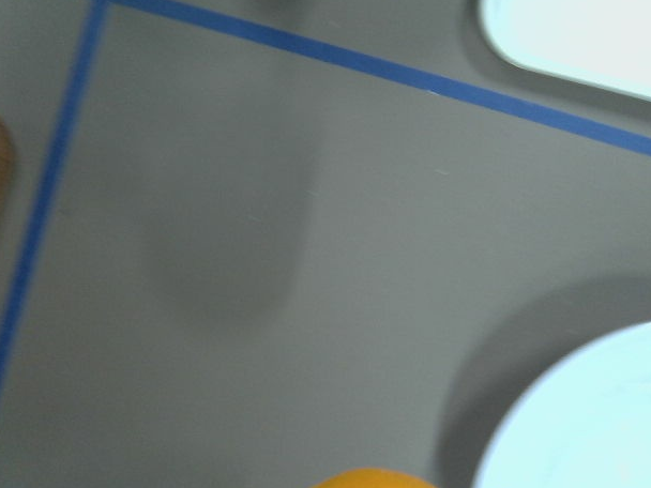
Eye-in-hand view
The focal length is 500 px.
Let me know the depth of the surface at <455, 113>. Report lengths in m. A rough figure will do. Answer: 0.28
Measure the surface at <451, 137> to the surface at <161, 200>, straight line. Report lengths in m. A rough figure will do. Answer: 0.17
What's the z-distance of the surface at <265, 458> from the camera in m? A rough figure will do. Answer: 0.29
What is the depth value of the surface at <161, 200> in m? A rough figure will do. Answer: 0.28
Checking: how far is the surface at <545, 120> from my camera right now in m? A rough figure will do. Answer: 0.28
